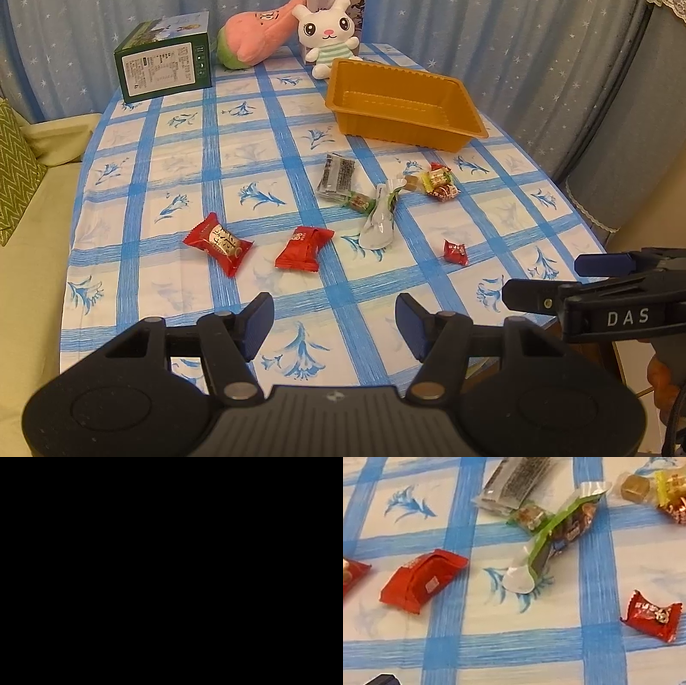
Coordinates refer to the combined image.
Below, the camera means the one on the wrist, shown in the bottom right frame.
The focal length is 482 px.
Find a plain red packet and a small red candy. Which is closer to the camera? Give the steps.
Plain red packet: at (423, 581), depth: about 36.4 cm
Small red candy: at (652, 614), depth: about 31.5 cm
Compare the depths: 31.5 < 36.4
Answer: small red candy
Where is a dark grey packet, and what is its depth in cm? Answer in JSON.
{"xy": [519, 476], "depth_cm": 41.9}
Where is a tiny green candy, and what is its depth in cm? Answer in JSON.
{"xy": [532, 517], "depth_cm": 39.3}
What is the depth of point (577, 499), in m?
0.38
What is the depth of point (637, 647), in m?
0.32
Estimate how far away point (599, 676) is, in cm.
31.3
